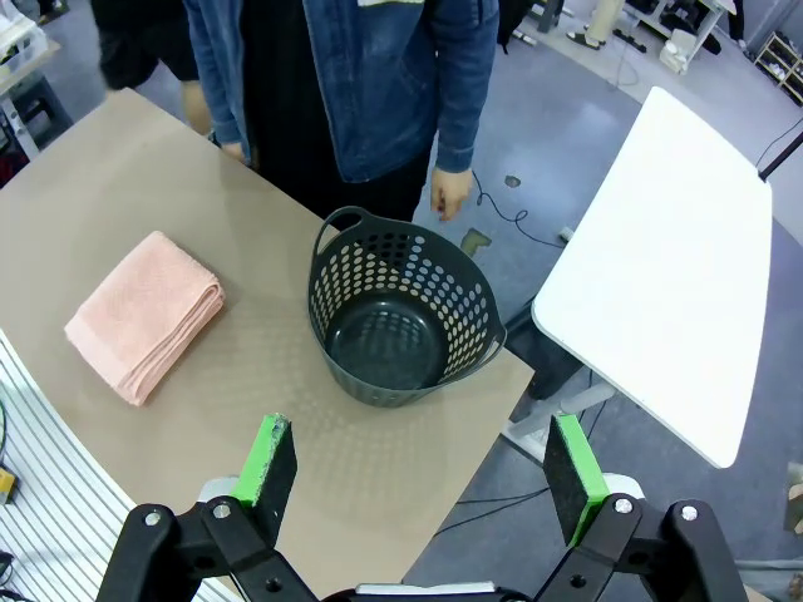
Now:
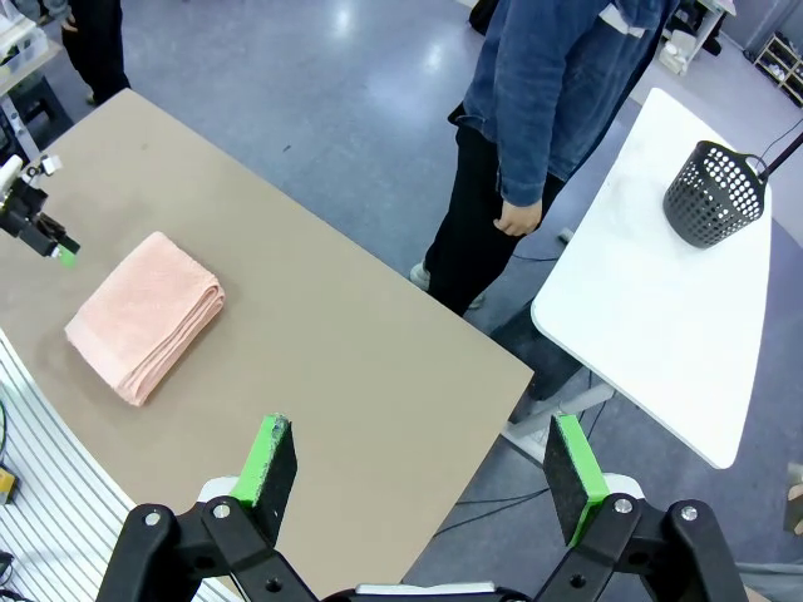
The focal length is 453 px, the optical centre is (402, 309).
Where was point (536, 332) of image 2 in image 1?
[536, 332]
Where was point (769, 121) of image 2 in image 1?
[769, 119]
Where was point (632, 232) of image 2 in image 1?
[633, 231]
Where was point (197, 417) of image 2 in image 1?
[197, 416]
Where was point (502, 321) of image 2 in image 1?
[502, 321]
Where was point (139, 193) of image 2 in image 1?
[139, 193]
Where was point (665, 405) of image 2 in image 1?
[666, 405]
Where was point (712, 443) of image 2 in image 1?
[712, 442]
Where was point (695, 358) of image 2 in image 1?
[696, 357]
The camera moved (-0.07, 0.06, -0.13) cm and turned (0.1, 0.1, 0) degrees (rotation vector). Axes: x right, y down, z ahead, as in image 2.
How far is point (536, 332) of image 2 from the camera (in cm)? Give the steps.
In image 1: (536, 332)
Lens distortion: small
Corrected for the turn = (536, 332) rotated by (-0.1, -0.1, 0) degrees = (535, 333)
Shift in x = 535 - 536 = -1 px, too small to triangulate
Estimated depth ≈ 146.3 cm
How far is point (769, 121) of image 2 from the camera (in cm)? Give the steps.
In image 1: (769, 119)
Lens distortion: too large to triangulate
Estimated depth ≈ 325.7 cm
